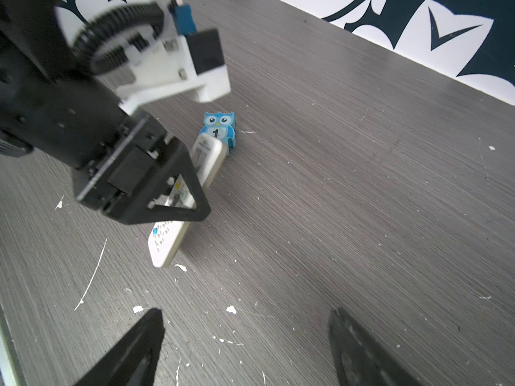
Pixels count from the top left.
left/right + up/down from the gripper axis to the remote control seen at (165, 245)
left by 76 millimetres and down by 48 millimetres
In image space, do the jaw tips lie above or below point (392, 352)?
above
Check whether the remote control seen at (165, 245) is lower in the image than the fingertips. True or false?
false
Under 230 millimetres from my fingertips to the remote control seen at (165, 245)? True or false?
true
